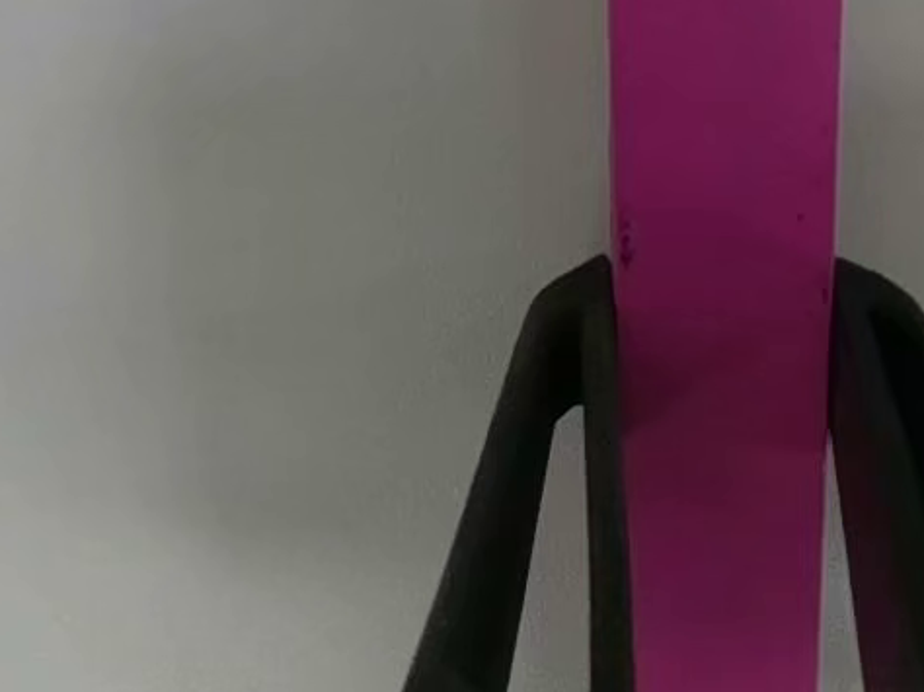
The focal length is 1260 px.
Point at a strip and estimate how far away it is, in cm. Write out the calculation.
Position in the image: (728, 16)
Endpoints: (615, 268), (833, 268)
Size in the image = 833 - 615 = 218 px
True size ≈ 1.9 cm
Depth = focal length · true size / size in the image = 1260 · 1.9 / 218 = 11.0 cm
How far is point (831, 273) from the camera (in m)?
0.108
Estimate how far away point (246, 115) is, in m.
0.125
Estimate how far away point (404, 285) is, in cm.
13.0
